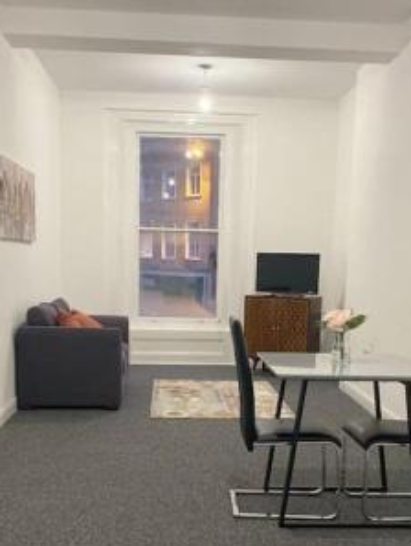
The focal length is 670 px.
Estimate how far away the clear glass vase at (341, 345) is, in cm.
355.1
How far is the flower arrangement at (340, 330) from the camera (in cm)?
348.6
